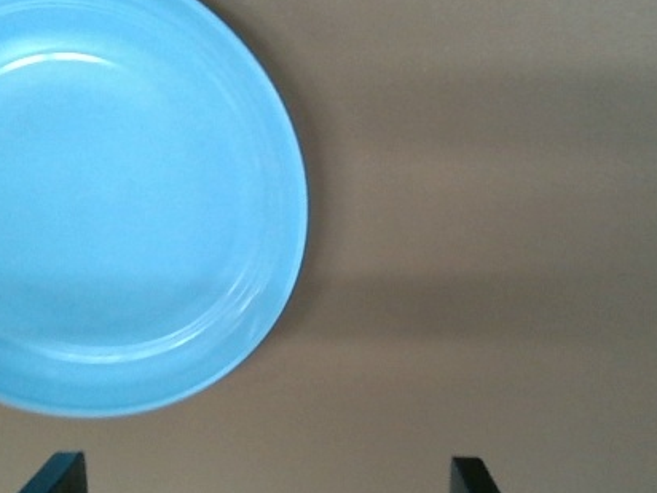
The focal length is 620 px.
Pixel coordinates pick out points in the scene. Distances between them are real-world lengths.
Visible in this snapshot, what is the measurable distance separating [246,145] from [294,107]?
0.03 metres

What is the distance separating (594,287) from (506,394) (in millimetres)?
69

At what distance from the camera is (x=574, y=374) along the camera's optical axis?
31.2 cm

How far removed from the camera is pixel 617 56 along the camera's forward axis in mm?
258

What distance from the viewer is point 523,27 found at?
0.25 m

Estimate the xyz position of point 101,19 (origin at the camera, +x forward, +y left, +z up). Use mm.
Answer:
(236, 88, 88)

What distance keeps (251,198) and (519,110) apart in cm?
12.0

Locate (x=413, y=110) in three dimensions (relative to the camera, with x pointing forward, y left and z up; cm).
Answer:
(26.3, -3.6, 5.8)

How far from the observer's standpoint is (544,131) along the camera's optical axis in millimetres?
268

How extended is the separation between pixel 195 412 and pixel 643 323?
226mm

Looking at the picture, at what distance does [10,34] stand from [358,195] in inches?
6.09

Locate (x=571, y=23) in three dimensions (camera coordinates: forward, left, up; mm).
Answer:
(253, -99, 91)

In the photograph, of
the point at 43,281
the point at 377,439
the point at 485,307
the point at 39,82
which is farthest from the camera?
the point at 377,439

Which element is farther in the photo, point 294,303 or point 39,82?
point 294,303

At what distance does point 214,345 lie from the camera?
28.1 cm

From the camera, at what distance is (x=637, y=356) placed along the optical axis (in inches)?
12.19

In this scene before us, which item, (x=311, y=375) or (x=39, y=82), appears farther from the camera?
(x=311, y=375)

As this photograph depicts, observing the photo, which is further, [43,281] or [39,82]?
[43,281]

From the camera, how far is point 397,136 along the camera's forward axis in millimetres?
266

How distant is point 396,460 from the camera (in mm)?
326

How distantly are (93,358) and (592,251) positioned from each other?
0.24 metres

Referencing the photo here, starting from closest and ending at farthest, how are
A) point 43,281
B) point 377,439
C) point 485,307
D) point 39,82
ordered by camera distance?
point 39,82
point 43,281
point 485,307
point 377,439

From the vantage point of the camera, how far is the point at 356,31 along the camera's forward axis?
0.25 m
